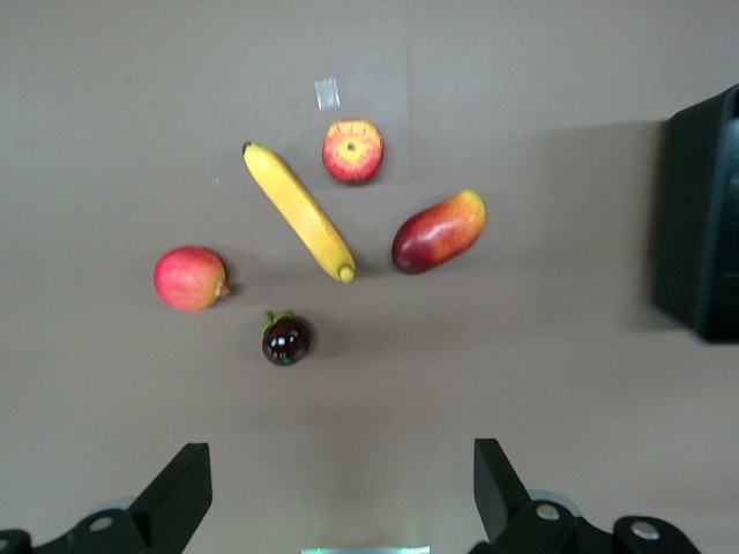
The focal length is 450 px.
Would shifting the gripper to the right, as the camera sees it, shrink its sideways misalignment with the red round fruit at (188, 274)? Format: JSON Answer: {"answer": "no"}
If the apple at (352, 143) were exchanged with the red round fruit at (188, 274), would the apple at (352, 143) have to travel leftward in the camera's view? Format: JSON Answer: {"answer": "yes"}
